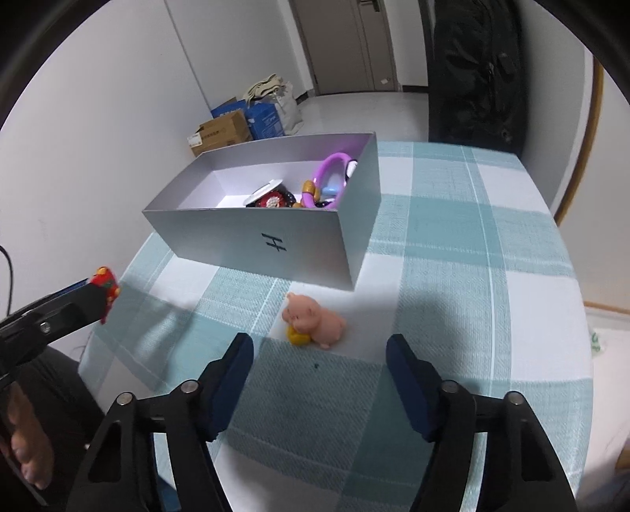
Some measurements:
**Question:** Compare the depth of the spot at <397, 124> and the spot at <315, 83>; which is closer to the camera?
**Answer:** The spot at <397, 124>.

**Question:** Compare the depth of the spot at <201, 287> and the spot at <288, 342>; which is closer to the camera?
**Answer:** The spot at <288, 342>.

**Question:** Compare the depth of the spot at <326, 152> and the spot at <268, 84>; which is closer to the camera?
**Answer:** The spot at <326, 152>.

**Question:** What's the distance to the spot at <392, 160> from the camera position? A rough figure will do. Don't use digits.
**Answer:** Nine inches.

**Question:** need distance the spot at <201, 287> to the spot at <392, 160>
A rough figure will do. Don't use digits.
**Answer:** Nine inches.

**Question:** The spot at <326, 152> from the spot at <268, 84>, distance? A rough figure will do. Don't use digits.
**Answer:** Fifty-three inches.

